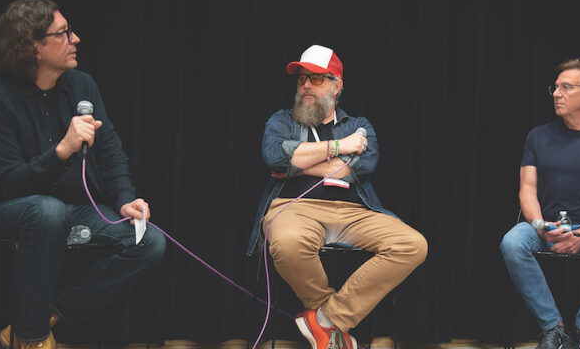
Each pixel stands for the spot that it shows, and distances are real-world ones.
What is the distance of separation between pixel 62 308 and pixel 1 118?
713 mm

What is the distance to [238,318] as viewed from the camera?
338 centimetres

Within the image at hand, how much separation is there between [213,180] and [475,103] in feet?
5.17

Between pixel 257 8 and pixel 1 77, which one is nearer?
pixel 1 77

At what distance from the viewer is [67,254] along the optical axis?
10.3ft

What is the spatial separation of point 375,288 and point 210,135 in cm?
140

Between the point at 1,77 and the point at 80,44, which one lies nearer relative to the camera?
the point at 1,77

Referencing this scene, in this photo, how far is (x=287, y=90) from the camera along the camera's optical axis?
135 inches

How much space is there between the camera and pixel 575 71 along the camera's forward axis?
2877mm

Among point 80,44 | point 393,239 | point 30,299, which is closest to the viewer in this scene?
point 30,299

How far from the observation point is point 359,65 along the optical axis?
3495 millimetres

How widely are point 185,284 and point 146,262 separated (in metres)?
1.05

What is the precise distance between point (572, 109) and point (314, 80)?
1205 millimetres

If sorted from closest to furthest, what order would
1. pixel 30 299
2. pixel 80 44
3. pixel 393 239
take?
1. pixel 30 299
2. pixel 393 239
3. pixel 80 44

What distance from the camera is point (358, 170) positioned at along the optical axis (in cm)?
268

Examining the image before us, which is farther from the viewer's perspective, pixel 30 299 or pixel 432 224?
pixel 432 224

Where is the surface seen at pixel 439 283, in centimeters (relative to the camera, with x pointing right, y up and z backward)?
(86, -63, -354)

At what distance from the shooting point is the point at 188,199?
334 centimetres

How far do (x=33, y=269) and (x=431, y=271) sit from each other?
2224 mm

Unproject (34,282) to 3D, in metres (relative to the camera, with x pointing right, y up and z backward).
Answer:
(-0.84, -0.36, -2.06)

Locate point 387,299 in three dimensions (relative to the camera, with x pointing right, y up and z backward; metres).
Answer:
(0.55, -0.71, -3.48)

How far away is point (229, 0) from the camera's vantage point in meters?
3.37

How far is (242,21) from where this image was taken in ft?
11.1
